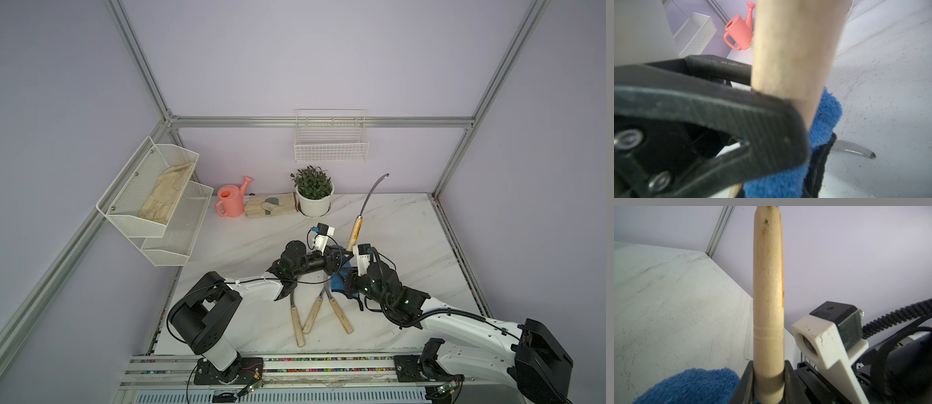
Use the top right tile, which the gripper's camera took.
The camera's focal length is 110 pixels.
Checking: how far is the spot at pixel (879, 66) from the spot at pixel (854, 167) (cm)? Answer: 18.9
Quick one: depth of the spot at pixel (692, 15) (cm)? Answer: 52.0
Who's closer to the camera, the spot at pixel (891, 132) or the spot at pixel (700, 9)? Answer: spot at pixel (891, 132)
